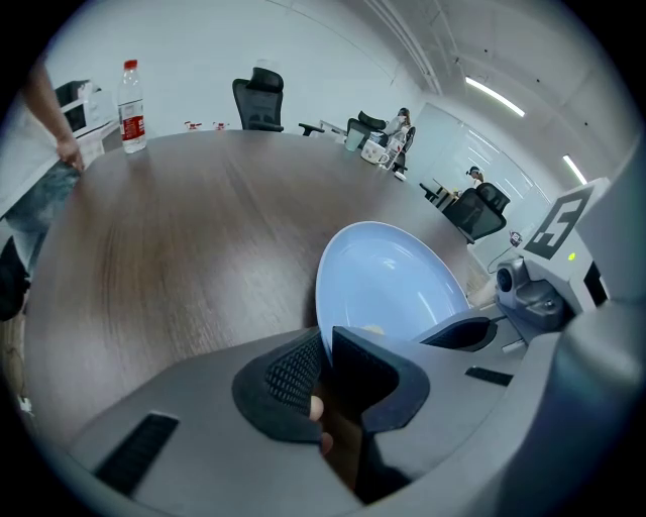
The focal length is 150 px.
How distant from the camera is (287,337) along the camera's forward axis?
0.086 m

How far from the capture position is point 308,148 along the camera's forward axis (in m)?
0.468

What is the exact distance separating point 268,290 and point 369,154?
795mm

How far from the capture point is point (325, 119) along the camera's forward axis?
7.520 feet

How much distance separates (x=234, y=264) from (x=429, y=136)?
524.8 cm

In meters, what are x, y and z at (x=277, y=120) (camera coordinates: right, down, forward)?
(-0.460, -1.295, 1.145)

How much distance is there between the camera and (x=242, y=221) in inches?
6.90

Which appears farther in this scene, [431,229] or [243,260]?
[431,229]

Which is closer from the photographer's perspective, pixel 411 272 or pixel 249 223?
pixel 249 223

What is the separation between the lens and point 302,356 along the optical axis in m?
0.078

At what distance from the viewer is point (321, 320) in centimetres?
11.4

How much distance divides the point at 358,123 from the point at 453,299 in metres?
2.163

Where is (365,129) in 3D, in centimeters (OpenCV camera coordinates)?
(50.4, -156.6, 154.9)

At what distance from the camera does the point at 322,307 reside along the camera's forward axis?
123mm

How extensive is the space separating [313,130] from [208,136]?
1277mm

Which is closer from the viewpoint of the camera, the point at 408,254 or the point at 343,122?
the point at 408,254

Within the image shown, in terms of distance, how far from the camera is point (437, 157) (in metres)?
3.150
